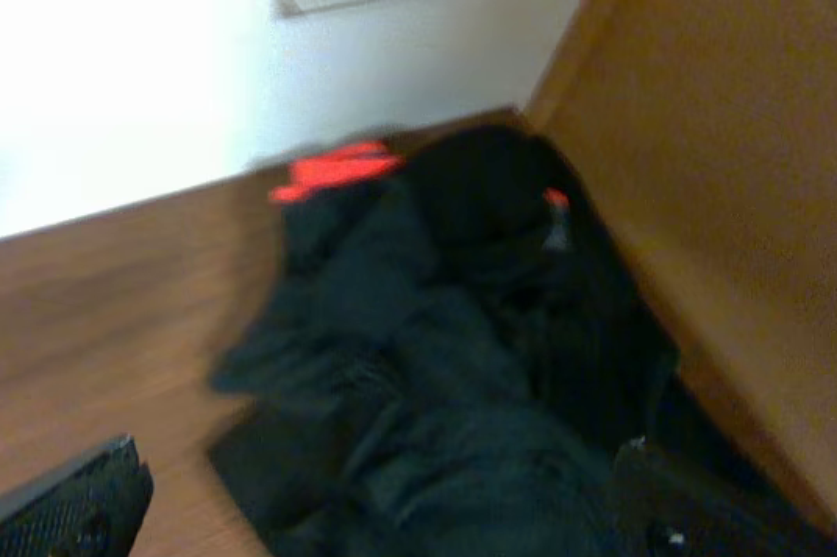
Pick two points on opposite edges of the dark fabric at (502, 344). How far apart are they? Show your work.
True size ≈ 29.0 cm
Opposite edges: (239, 344), (667, 344)
Size in pixels = 667 - 239 = 428 px
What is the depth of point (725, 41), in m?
0.34
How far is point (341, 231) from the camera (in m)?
0.31
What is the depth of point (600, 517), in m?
0.26
